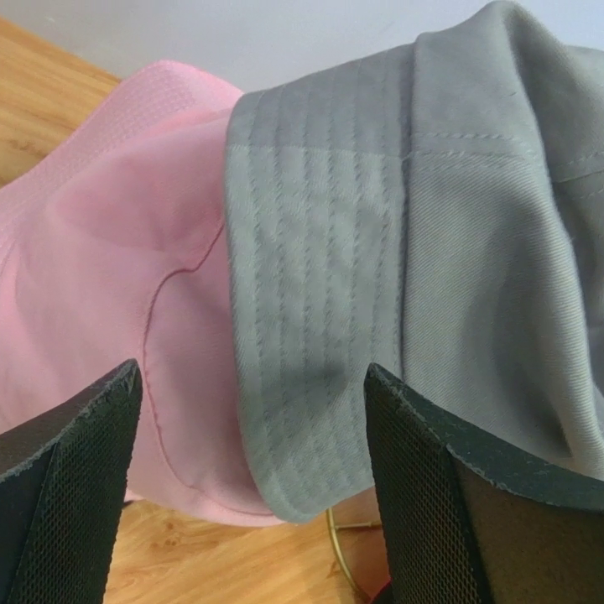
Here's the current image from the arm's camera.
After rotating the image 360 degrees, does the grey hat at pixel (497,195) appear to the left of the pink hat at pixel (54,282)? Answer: no
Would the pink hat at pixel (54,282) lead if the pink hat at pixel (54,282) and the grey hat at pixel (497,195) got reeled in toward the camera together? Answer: no
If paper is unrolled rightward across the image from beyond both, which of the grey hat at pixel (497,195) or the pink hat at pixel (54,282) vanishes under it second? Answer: the grey hat
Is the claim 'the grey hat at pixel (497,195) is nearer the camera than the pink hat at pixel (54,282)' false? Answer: no
